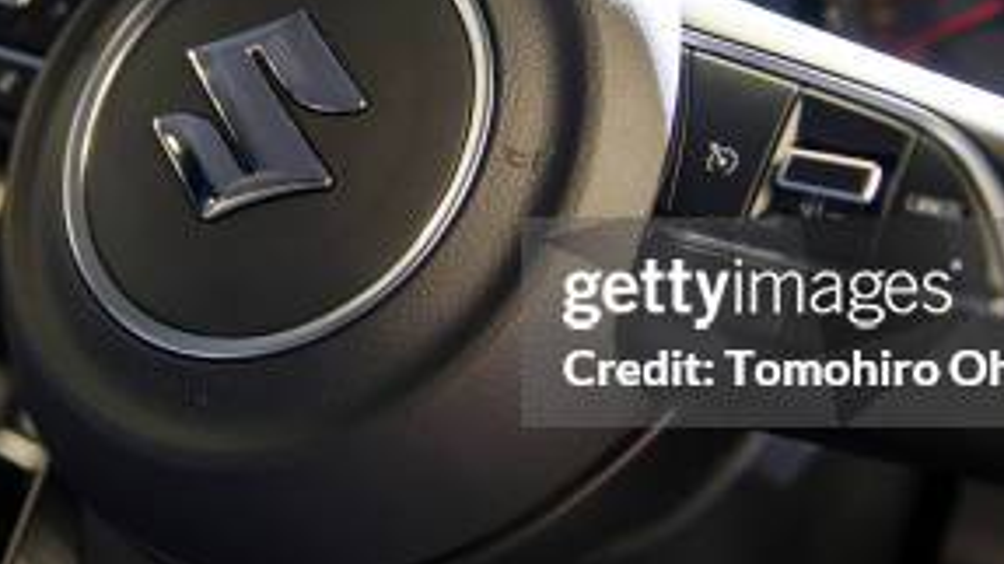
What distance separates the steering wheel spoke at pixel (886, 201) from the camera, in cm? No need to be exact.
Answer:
47
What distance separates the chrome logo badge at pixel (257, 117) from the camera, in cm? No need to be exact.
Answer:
50
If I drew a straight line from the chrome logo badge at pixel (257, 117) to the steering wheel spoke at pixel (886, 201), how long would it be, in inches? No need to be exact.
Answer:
5
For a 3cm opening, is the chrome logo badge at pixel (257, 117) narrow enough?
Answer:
no
